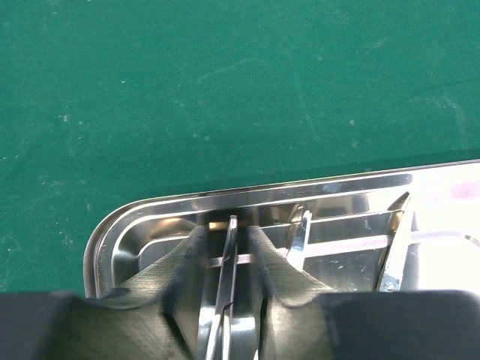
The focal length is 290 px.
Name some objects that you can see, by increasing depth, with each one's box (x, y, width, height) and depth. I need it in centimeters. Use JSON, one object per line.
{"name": "metal tweezers", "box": [376, 192, 39, 100], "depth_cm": 14.8}
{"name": "stainless steel tray", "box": [83, 160, 397, 137], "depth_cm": 15.1}
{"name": "metal tweezers", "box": [205, 216, 33, 144], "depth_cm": 15.3}

